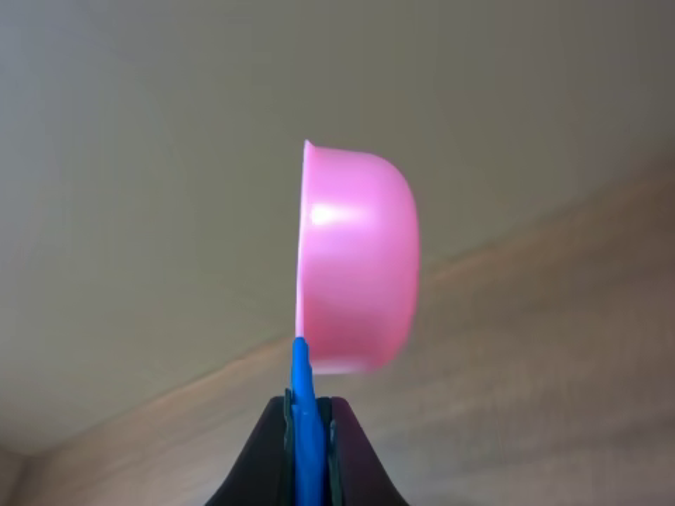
| camera distance the spot at 172,21 minus the spot at 333,249 | 24.0 centimeters |
| depth offset the spot at 256,360 relative to the pink scoop located at 357,260 | 51.4 centimeters |
| more remote of the spot at 139,343 and the spot at 238,218 | the spot at 139,343 |
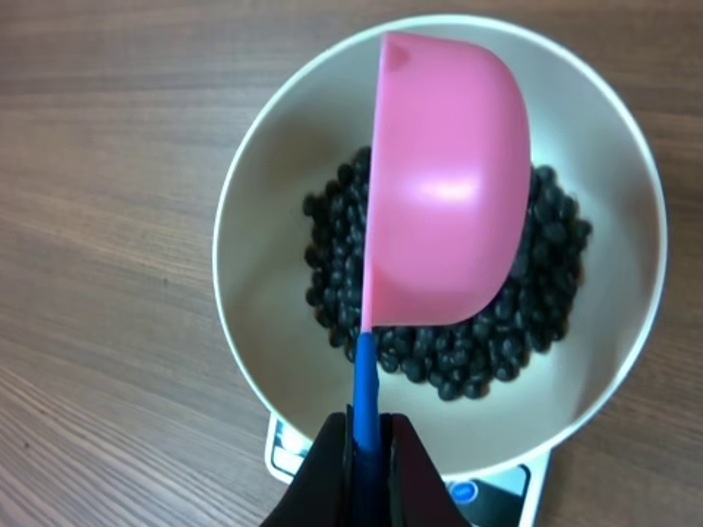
| depth offset the bowl located at 245,249 relative to the spot at 440,70 | 12.0 centimeters |
| more remote of the pink scoop located at 448,192 and the spot at 88,32 | the spot at 88,32 |
